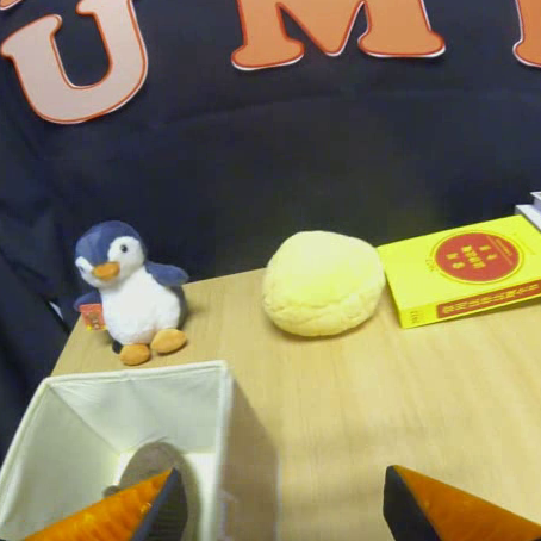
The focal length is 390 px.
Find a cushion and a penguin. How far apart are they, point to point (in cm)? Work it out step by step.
Cushion: at (322, 281), depth: about 47.8 cm
Penguin: at (129, 292), depth: about 52.8 cm
Gap in the image plane: about 26.9 cm
Depth gap = 52.8 - 47.8 = 5.0 cm
Total distance = sqrt(gap in the image plane^2 + depth gap^2) = sqrt(26.9^2 + 5.0^2) = 27.4 cm
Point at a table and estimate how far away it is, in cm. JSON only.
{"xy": [416, 398], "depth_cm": 42.9}
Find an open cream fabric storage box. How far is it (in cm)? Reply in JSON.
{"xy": [236, 471], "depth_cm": 25.7}
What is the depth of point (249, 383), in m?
0.50
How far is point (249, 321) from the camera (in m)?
0.60
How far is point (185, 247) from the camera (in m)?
0.79
